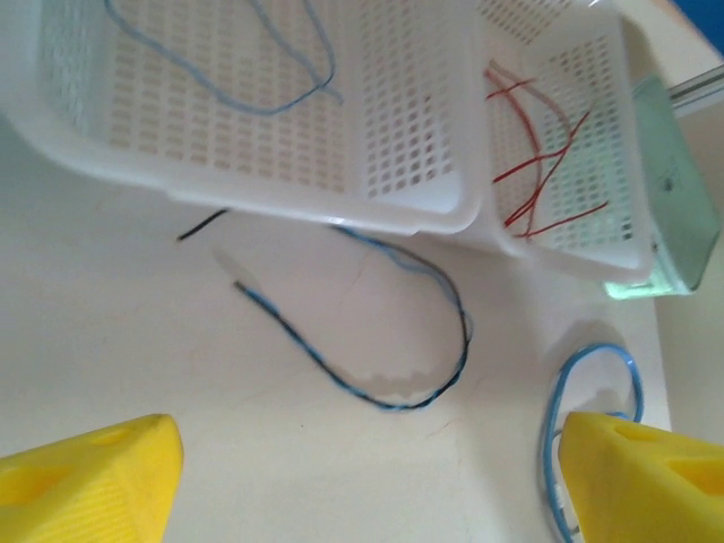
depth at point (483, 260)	45.6 cm
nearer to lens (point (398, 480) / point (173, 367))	point (173, 367)
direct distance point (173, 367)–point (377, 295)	16.6 cm
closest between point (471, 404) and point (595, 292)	point (471, 404)
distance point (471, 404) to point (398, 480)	10.3 cm
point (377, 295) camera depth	37.0 cm
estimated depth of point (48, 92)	17.3 cm
